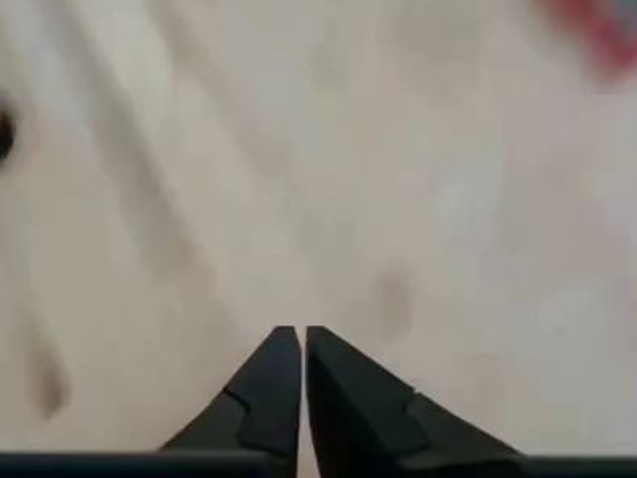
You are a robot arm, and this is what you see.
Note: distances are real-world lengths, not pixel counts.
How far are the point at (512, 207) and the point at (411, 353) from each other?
Roughly 7.8 cm.
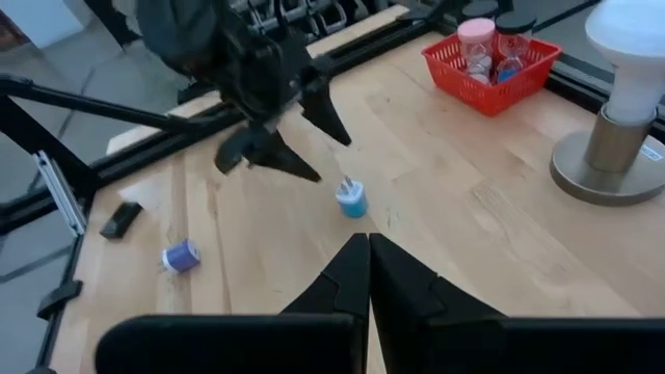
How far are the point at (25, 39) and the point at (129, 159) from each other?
Roughly 568.9 cm.
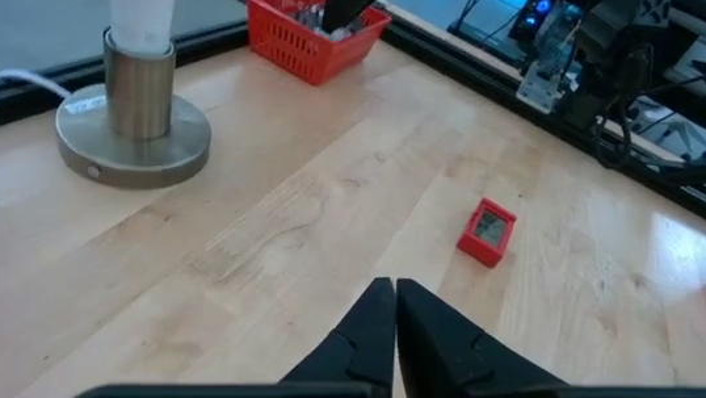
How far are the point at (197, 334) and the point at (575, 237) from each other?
Roughly 35.2 cm.
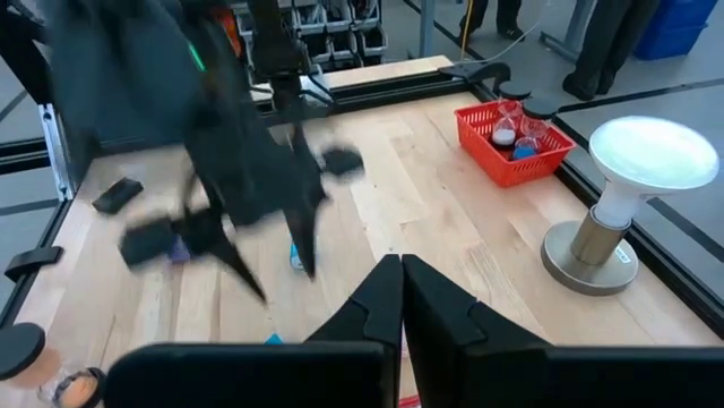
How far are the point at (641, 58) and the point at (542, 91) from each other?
Roughly 103.1 cm.
